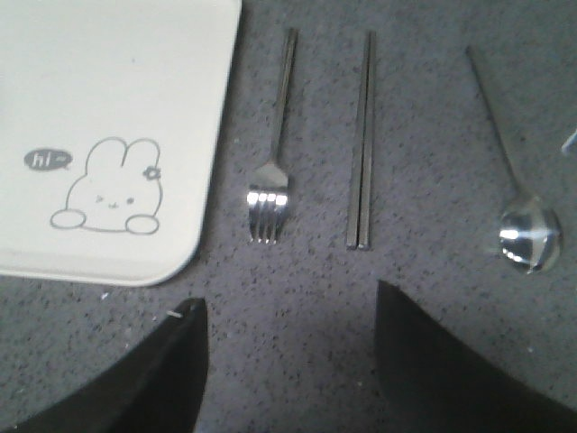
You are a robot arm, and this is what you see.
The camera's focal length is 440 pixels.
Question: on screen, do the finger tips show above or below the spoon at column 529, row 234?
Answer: below

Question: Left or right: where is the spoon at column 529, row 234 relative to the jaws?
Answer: right

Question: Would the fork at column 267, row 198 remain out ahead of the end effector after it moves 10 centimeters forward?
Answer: yep

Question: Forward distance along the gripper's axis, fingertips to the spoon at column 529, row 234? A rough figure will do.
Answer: 0.15 meters

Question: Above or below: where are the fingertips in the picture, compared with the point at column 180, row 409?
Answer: above

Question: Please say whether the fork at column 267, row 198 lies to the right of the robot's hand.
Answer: nope

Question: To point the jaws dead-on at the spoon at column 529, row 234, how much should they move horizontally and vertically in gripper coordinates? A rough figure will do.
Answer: right by 0.14 meters, then down by 0.04 meters

